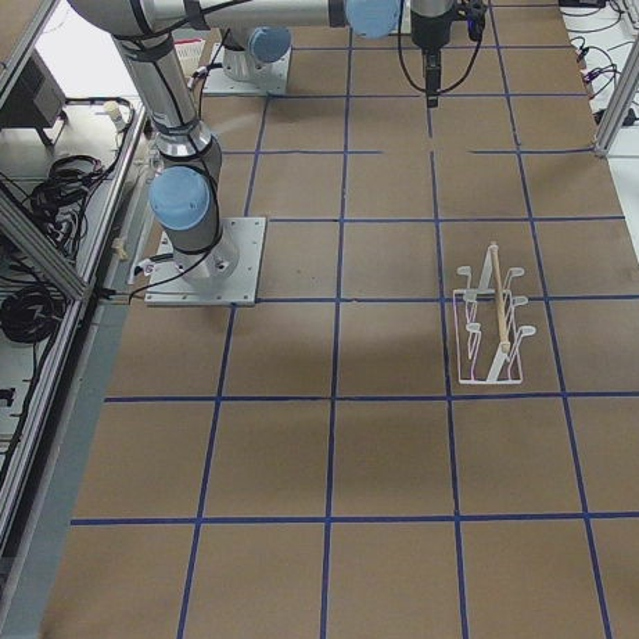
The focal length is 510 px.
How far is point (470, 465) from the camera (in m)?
0.997
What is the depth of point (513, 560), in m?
0.909
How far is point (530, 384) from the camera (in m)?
1.076
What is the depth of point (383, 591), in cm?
88.6
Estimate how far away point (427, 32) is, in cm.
88.7
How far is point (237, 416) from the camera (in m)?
1.048
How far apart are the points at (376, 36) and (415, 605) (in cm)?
90.5
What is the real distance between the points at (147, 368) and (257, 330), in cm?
24.1
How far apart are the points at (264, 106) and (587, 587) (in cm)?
145.2
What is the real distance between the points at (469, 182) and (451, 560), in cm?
92.6
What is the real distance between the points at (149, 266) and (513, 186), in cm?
94.0
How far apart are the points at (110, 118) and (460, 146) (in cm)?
188.5
